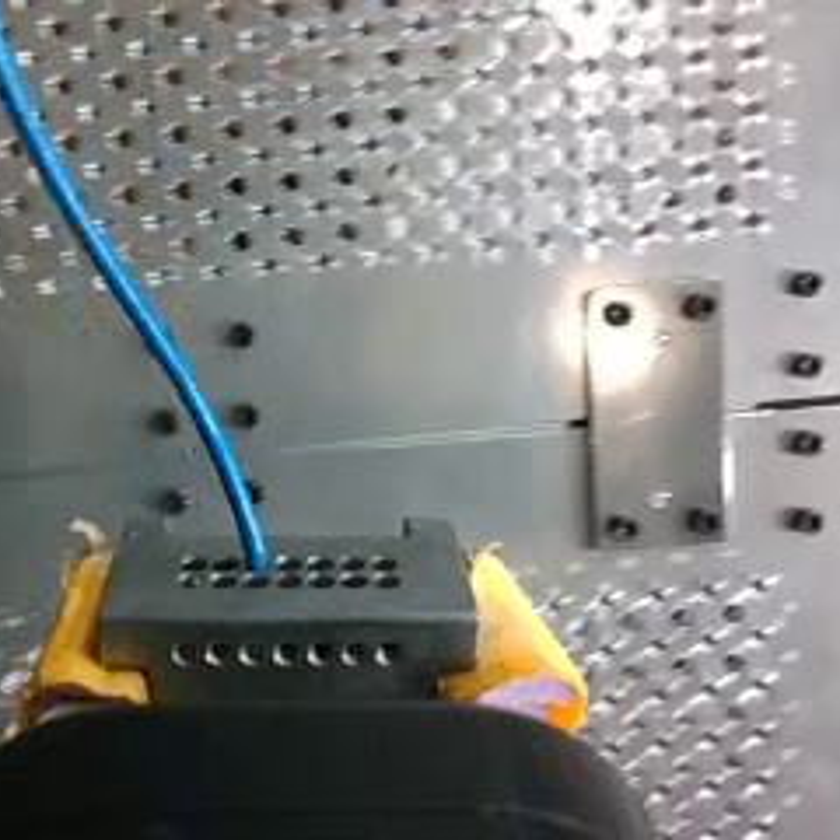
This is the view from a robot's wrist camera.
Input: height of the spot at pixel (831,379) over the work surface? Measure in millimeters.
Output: 0 millimeters
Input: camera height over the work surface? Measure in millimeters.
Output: 396 millimeters
